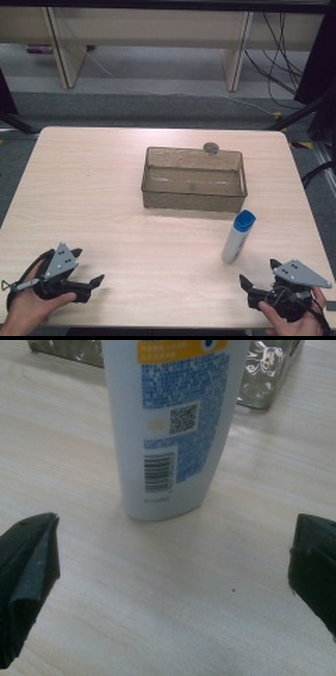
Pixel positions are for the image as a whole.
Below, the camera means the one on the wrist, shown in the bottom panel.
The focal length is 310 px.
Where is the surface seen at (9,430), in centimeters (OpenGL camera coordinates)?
(-12.7, 6.2, -23.4)

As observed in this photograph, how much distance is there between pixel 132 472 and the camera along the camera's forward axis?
150 mm

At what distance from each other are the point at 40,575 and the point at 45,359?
302 millimetres

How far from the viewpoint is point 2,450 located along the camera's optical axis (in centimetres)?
21.9

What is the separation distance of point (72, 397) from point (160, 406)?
6.85 inches

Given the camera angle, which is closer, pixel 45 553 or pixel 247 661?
pixel 45 553

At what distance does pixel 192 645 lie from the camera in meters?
0.14

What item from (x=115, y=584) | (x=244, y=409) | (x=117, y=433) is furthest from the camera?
(x=244, y=409)

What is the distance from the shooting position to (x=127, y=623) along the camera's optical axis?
14.5 cm

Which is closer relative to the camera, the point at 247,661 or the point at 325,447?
the point at 247,661

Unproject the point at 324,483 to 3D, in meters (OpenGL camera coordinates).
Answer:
(0.102, 0.016, -0.208)

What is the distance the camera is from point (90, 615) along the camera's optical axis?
0.482 ft

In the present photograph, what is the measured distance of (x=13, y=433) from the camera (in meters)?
0.23

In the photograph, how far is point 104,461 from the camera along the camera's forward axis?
214 mm

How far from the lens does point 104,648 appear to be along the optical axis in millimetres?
138

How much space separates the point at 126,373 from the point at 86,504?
0.10m

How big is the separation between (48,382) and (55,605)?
0.22m
